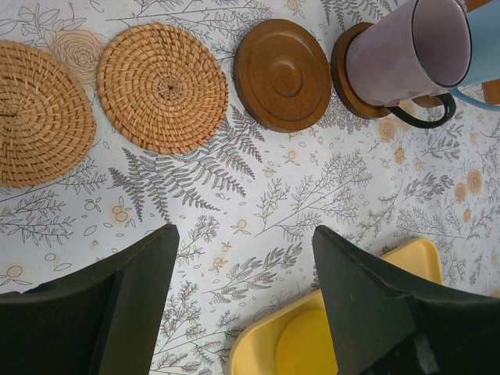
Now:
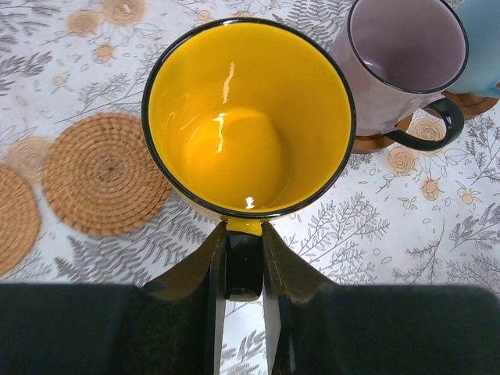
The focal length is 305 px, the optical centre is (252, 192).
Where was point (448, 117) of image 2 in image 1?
[447, 107]
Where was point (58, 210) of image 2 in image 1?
[117, 119]
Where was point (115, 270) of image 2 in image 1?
[168, 187]
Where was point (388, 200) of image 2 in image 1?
[374, 159]
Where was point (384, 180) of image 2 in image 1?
[374, 142]
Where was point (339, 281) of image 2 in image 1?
[336, 215]
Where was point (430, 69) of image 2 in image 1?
[437, 66]
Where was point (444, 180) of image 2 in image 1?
[408, 150]
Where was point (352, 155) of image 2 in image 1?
[358, 118]
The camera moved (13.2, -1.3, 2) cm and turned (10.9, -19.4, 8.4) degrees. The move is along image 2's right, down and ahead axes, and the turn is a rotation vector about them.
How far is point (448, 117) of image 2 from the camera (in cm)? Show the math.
Match in image 1: (447, 107)
Lens distortion: small
With the camera's turn undone = (447, 107) rotated by (-10.9, 19.4, -8.4) degrees = (606, 106)
Shift in x = 606 - 448 = 158 px
Pixels from centre = 606 - 252 = 354 px
Depth = (focal length · move right - pixels from centre · move ahead) / shift = (305 · 13.2 - 354 · 2) / 158 = (4026 - 708) / 158 = 3318 / 158 = 21.0 cm
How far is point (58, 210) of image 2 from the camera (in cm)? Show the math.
Match in image 1: (117, 119)
Lens distortion: small
With the camera's turn undone = (117, 119) rotated by (-10.9, 19.4, -8.4) degrees = (226, 193)
Shift in x = 226 - 58 = 168 px
Pixels from centre = 226 - 252 = -26 px
Depth = (focal length · move right - pixels from centre · move ahead) / shift = (305 · 13.2 - (-26) · 2) / 168 = (4026 - (-52)) / 168 = 4078 / 168 = 24.3 cm
